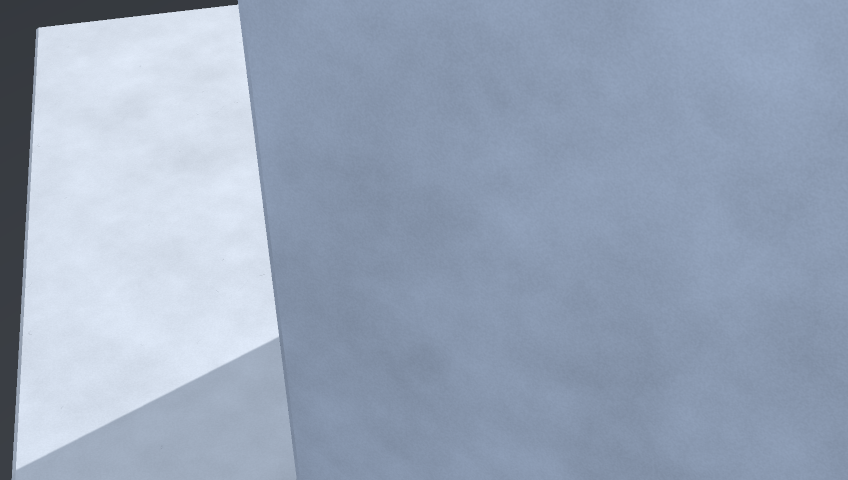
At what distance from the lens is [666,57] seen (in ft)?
1.21

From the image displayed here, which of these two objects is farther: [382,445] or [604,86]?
[382,445]

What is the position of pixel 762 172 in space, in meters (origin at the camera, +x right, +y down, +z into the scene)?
(0.086, -0.017, 0.373)

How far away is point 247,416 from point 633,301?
0.27 m

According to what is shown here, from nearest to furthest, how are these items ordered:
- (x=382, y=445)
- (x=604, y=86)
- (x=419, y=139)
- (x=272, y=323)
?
(x=604, y=86), (x=419, y=139), (x=382, y=445), (x=272, y=323)

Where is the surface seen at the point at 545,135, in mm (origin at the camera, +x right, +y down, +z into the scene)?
(33, -29, 401)

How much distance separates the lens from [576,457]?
0.47 m

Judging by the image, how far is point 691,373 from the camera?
42.3 cm

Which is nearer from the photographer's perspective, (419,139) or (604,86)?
(604,86)

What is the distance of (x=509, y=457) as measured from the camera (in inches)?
19.11

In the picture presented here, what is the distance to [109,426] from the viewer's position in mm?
642

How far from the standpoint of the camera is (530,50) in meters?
0.39

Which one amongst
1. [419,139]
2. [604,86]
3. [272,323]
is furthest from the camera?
[272,323]

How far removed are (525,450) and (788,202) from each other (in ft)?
0.47

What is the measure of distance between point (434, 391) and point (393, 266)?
1.97 inches

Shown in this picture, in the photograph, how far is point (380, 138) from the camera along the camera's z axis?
0.43 m

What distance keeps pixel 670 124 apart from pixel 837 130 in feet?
0.14

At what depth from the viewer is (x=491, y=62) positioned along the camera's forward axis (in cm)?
39.7

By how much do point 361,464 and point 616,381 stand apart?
126 millimetres

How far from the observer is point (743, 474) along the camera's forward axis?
0.44 meters

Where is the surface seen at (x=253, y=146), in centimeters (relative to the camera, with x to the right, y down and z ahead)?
(-9.4, -5.2, 81.2)

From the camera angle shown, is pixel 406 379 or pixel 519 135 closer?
pixel 519 135

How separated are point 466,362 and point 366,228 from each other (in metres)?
0.05
